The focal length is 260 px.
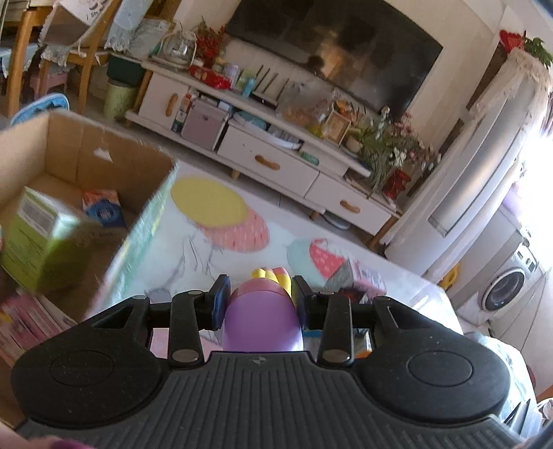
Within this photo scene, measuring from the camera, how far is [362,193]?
1.214 metres

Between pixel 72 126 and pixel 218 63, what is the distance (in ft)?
3.873

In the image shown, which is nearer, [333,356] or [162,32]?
[333,356]

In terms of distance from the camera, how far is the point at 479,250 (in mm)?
1070

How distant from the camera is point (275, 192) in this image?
1353 millimetres

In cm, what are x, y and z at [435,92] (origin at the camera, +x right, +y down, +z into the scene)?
(95.7, -78.1, 105.4)

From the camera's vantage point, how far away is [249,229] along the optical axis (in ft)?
1.197

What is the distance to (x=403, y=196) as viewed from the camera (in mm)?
1303

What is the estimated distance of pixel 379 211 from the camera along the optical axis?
4.057 ft

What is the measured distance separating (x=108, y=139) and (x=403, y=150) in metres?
1.319

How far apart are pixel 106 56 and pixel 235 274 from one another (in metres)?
1.466

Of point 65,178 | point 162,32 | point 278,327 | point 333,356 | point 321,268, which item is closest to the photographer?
point 333,356

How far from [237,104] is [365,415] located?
3.871 ft

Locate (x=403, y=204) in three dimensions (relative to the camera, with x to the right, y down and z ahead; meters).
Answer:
(0.783, -0.151, 1.310)

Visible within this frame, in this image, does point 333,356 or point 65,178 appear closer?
point 333,356

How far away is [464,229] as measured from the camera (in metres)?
1.091

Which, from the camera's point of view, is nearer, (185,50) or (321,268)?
(321,268)

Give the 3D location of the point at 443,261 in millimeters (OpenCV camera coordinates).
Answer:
(990, 169, 1177)

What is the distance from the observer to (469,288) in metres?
1.142

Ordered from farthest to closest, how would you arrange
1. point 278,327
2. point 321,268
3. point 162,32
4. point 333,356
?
1. point 162,32
2. point 321,268
3. point 278,327
4. point 333,356

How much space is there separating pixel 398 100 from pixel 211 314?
148.0cm

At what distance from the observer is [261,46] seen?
1.128 metres

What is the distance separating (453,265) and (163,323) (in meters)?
1.542
